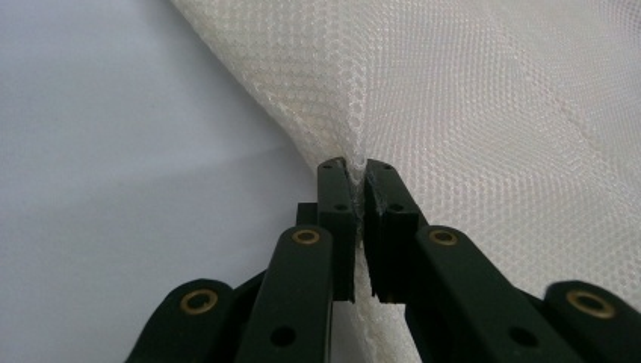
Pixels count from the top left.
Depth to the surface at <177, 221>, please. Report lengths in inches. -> 4.5 in
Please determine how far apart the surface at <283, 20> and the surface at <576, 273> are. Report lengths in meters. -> 0.191 m
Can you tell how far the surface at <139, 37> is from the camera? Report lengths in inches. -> 5.2 in
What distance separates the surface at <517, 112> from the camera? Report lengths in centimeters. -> 20.1 cm
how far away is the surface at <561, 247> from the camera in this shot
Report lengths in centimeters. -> 17.3 cm
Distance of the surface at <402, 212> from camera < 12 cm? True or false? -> true
